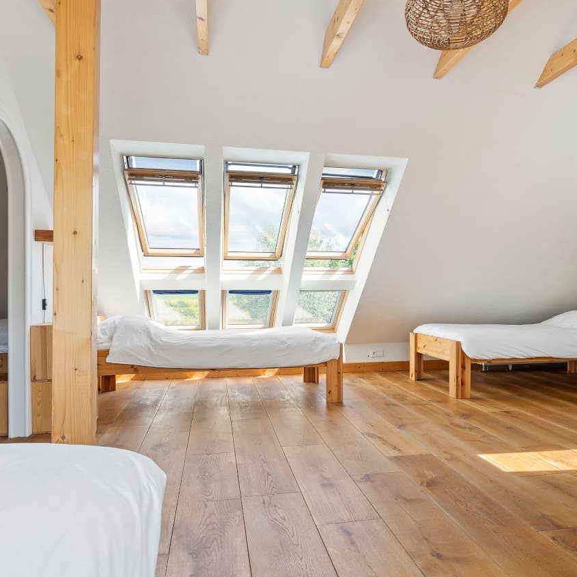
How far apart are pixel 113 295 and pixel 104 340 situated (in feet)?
2.71

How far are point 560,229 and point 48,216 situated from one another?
4521 millimetres

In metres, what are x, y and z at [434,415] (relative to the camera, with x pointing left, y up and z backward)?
(-1.07, -0.94, -3.24)

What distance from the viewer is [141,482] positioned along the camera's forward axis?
95 cm

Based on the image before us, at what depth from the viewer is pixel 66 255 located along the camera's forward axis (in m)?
1.78

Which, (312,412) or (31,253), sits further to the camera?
(312,412)

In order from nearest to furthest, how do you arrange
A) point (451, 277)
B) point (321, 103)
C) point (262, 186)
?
point (321, 103)
point (262, 186)
point (451, 277)

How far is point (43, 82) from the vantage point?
2631 millimetres

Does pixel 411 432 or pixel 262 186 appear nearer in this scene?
pixel 411 432

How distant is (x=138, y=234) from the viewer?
4.10 meters

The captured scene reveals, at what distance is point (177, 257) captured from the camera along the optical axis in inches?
168

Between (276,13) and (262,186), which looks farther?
(262,186)

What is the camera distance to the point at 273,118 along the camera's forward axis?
9.97ft

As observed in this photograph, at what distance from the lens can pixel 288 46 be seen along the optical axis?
8.69 feet

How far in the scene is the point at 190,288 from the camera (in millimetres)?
4263

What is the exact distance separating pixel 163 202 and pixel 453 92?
2.51 metres

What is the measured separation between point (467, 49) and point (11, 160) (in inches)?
116

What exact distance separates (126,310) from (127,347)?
97 cm

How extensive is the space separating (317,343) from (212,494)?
1831 millimetres

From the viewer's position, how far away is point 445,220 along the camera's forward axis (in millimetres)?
3906

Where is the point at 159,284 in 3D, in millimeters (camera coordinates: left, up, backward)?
(1283, 39, -4219)

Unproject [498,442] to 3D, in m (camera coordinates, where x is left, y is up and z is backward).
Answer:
(-1.27, -0.93, -2.69)

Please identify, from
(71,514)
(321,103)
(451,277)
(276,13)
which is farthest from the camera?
(451,277)
